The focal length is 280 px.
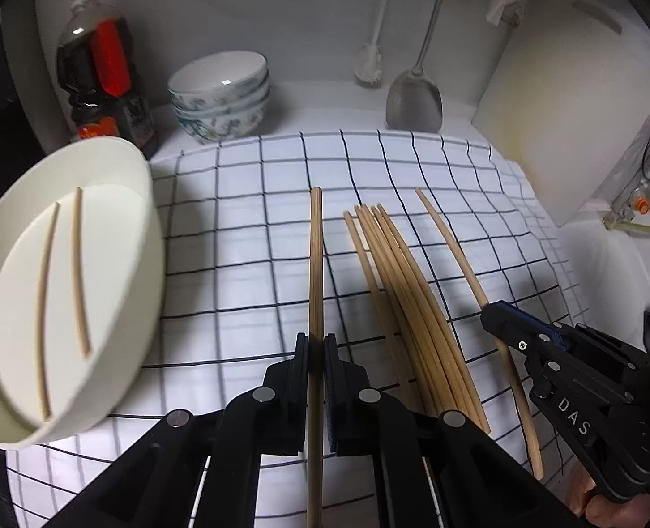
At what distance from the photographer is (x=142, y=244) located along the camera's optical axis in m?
0.130

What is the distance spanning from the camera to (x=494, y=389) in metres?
0.188

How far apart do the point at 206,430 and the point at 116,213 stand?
0.779ft

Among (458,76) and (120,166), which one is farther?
(458,76)

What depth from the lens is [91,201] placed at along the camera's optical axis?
208 mm

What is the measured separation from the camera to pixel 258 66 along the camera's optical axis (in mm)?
242

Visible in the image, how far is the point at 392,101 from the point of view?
317 millimetres

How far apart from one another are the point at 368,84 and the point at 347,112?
0.059 meters

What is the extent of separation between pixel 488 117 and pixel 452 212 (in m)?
0.298

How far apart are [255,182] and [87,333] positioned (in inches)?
8.29

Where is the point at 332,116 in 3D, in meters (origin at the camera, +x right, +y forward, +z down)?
(0.013, 0.372, -0.223)

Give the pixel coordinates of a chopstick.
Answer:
(315, 260)

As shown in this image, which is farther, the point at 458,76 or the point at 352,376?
the point at 458,76

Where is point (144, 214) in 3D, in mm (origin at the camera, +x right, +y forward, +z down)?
(-108, 138, -31)

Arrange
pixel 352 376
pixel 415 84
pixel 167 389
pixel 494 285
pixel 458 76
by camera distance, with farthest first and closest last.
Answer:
pixel 458 76 > pixel 415 84 > pixel 494 285 > pixel 167 389 > pixel 352 376

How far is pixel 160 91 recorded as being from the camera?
283 mm

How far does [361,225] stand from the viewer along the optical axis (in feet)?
0.841

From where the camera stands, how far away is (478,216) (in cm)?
29.2
